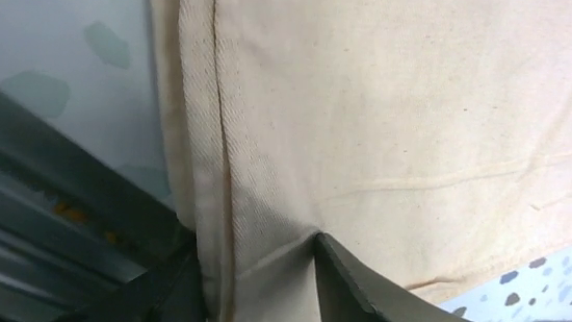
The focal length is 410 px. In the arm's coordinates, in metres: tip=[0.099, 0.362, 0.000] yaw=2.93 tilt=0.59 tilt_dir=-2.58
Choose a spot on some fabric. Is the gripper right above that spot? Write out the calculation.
Fabric: at (386, 94)
Spot straight below the gripper: (262, 244)
Offset right in the image ≈ 0.039 m
Offset up in the image ≈ 0.052 m
Image right, in the arm's axes = (cos(yaw), sin(yaw)) = (cos(2.93), sin(2.93)) = (-0.978, 0.210)
Image up, in the arm's axes = (-sin(yaw), cos(yaw)) = (-0.210, -0.978)
Move = offset right × image right + offset up × image up = 0.039 × (-0.978, 0.210) + 0.052 × (-0.210, -0.978) = (-0.049, -0.043) m
New position = tip + move = (0.099, 0.362) + (-0.049, -0.043) = (0.050, 0.319) m
Length of the move = √((-0.049)² + (-0.043)²) = 0.065 m
Lined up (within 0.02 m)? 0.065 ≥ 0.02, so no
